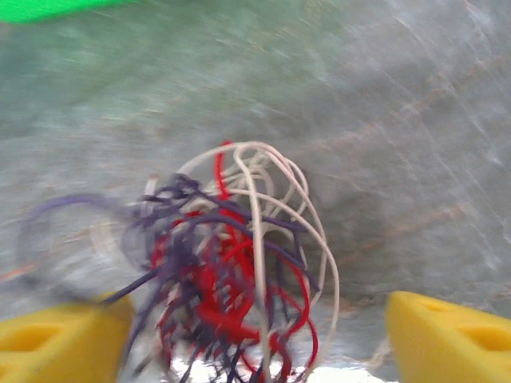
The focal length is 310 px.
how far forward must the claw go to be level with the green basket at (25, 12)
Roughly 5.7 inches.
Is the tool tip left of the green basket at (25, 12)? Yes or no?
No.
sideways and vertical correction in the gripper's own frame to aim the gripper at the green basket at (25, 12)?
5.5 inches to the left, 3.4 inches up.
